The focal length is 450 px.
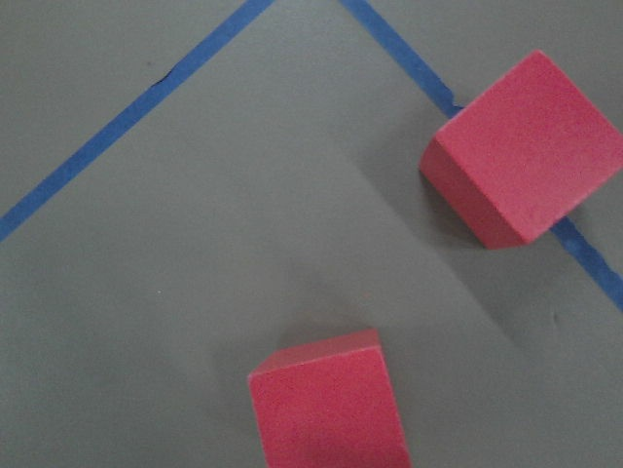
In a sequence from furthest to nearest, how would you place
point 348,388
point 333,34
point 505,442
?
point 333,34 → point 505,442 → point 348,388

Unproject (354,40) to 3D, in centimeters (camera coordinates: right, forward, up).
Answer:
(2.1, 21.5, 9.3)

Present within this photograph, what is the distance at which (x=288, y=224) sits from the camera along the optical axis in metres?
0.212

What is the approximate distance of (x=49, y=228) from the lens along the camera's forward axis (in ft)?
0.740

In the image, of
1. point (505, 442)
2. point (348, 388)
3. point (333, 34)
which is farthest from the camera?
point (333, 34)

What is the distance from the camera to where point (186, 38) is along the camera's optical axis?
225mm

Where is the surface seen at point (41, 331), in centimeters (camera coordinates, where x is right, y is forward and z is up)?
(-13.3, 22.2, -4.7)

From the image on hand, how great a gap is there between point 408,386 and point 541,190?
0.101 metres

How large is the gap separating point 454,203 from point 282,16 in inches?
4.83

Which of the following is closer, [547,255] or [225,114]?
[547,255]

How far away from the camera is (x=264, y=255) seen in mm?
212

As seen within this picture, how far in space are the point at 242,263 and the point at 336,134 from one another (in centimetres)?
7.5

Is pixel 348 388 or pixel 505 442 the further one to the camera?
pixel 505 442

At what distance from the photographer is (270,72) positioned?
219mm

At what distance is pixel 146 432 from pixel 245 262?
9.2 cm

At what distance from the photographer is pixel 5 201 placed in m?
0.229

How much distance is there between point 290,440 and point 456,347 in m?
0.087

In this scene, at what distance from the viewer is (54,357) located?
220 millimetres

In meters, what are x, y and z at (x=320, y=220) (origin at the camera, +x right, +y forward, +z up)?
(0.004, 0.210, 0.007)

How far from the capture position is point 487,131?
154 mm

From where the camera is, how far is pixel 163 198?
220mm

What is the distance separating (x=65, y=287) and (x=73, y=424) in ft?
0.216

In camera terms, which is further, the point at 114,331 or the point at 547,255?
the point at 114,331
